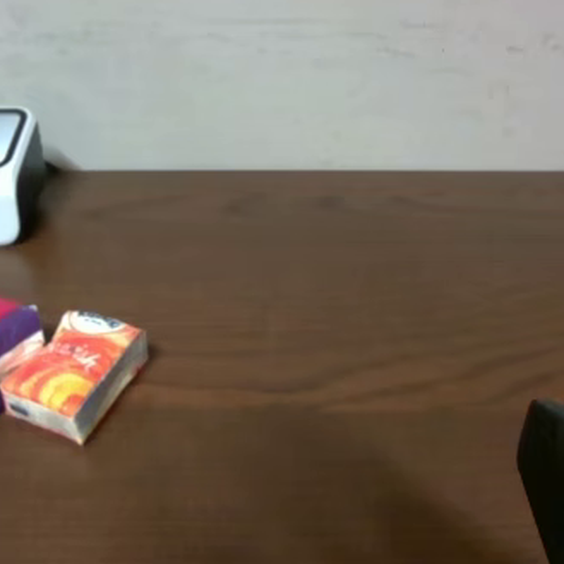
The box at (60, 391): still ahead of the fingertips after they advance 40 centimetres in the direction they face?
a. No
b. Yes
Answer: a.
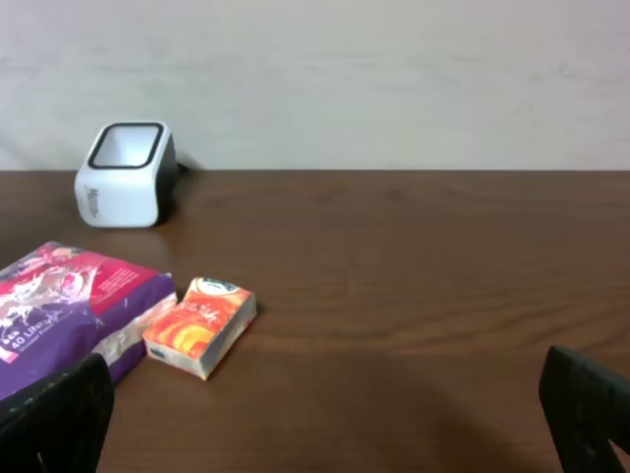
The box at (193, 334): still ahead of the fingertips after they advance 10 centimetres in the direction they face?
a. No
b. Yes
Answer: b.
